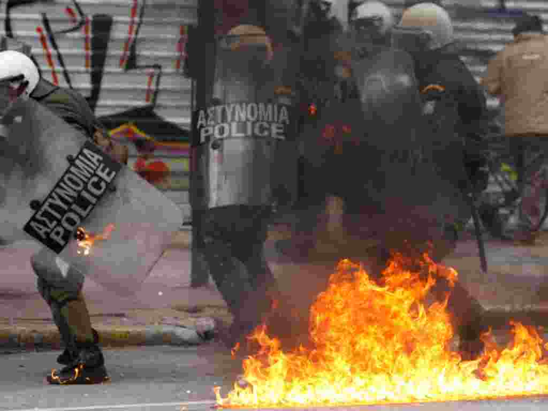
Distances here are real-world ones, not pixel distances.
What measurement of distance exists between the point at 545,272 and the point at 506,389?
782cm

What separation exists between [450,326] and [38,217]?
2.46m

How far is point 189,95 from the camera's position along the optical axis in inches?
908

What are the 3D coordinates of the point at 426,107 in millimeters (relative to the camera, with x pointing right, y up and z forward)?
(807, 516, 13344)

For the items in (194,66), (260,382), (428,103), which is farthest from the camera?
(194,66)

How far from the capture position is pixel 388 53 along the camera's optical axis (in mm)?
13523

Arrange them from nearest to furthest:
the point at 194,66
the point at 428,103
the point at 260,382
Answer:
the point at 260,382 → the point at 428,103 → the point at 194,66

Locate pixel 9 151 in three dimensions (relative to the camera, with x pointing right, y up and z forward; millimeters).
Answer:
(-1227, 252, 11742)

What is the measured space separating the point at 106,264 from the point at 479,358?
79.1 inches

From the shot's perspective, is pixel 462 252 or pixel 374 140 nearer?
pixel 374 140

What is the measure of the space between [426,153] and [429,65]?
48 cm

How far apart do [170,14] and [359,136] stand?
908 centimetres

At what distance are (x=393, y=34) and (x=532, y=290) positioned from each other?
3.64m

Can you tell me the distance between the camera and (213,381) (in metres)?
12.3

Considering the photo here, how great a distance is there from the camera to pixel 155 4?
2273cm

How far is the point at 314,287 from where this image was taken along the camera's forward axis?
16.0 metres

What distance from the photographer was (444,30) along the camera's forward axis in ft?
47.8

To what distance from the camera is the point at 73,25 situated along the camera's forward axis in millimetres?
22406

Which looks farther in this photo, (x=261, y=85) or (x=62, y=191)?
(x=261, y=85)

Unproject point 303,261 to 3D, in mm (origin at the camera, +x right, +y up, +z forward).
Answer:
(205, -389, 17422)

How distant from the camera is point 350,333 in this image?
12.0 meters

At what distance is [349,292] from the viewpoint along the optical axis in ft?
41.4

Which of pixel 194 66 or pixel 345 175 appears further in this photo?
pixel 194 66
